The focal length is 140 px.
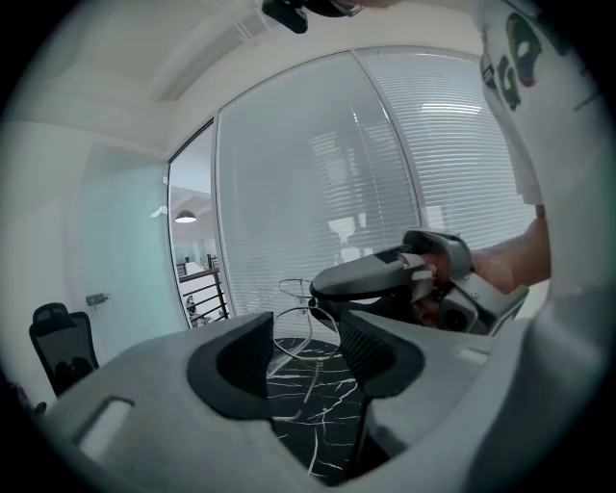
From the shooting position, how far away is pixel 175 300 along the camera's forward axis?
118.0 cm

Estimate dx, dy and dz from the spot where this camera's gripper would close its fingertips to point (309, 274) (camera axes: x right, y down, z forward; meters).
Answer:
(0.002, 0.097, 0.584)

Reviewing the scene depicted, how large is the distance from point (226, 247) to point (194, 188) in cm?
149.6

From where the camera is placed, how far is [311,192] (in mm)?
656

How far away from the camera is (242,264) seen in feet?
2.73

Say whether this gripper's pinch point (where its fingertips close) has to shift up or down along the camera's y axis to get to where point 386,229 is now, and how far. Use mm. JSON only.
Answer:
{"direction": "up", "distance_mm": 113}

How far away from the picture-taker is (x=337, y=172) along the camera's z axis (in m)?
0.61

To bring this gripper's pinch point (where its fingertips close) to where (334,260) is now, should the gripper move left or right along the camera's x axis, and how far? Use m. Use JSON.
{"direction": "right", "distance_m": 0.114}

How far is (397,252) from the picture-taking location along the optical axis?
0.11m

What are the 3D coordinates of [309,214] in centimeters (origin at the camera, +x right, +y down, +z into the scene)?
(0.9, -13.9, 66.8)

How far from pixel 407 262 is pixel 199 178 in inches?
86.30

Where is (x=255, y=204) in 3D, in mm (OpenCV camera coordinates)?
(-287, -218, 766)

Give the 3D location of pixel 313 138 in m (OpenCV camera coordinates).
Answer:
(0.029, -0.524, 0.627)

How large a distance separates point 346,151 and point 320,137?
15.5 centimetres

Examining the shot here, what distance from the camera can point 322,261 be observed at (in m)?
0.67

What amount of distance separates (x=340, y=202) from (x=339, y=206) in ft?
0.06

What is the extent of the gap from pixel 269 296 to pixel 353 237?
22.03 inches

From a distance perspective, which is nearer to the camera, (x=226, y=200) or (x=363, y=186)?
(x=363, y=186)

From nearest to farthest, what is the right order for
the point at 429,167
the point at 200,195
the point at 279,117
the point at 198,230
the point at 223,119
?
1. the point at 429,167
2. the point at 279,117
3. the point at 223,119
4. the point at 200,195
5. the point at 198,230

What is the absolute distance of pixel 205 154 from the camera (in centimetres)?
119.6

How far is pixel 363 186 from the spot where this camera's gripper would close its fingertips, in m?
0.60

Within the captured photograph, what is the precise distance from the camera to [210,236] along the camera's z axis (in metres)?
2.93

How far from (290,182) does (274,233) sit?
0.27 metres

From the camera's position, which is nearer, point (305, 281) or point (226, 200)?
point (305, 281)

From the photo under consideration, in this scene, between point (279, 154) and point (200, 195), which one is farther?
point (200, 195)

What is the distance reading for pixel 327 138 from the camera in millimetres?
605

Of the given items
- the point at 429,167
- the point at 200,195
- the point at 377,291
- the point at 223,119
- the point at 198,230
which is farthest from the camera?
the point at 198,230
